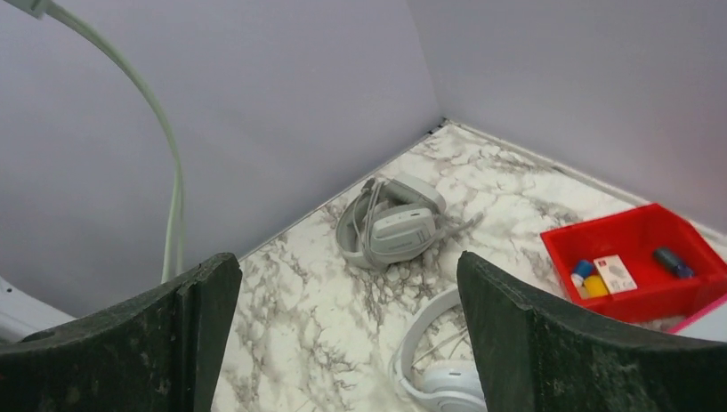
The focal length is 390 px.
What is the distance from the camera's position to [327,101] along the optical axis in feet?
2.76

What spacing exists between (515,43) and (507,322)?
648 millimetres

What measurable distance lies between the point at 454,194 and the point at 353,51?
0.37 m

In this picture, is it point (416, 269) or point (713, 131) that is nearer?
point (713, 131)

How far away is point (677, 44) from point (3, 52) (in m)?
0.91

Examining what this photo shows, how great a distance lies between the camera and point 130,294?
0.84 m

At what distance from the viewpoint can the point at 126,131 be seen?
69.8cm

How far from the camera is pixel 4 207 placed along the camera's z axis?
0.67 meters

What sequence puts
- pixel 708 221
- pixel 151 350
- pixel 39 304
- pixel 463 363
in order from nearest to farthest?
pixel 151 350 < pixel 463 363 < pixel 39 304 < pixel 708 221

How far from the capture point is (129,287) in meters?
0.83

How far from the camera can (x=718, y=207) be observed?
0.49m

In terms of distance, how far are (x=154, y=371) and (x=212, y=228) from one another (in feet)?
2.68

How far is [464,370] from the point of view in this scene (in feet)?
1.36

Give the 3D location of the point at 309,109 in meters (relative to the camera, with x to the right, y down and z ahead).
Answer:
(-0.117, -0.207, 0.832)

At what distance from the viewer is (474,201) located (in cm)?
70.8

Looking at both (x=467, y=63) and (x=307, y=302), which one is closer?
(x=307, y=302)

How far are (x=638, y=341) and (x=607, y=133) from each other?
2.025 ft

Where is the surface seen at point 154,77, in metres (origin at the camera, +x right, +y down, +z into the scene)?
(-0.372, -0.228, 0.682)

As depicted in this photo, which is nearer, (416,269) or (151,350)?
(151,350)

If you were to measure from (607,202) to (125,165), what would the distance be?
2.762 ft

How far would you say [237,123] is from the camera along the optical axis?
778 mm

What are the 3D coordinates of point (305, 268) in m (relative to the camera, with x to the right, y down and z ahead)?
(-0.113, 0.121, 0.752)

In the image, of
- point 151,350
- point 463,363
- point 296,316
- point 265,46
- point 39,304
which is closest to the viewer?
point 151,350
